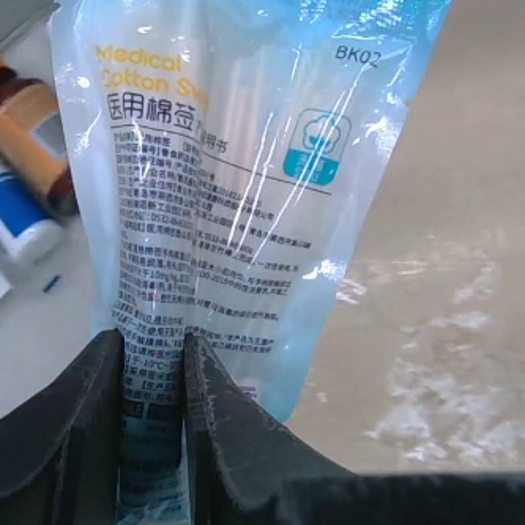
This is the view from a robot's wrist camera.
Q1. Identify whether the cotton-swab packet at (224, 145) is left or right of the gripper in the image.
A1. Right

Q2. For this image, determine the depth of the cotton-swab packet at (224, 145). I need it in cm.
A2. Approximately 14.1 cm

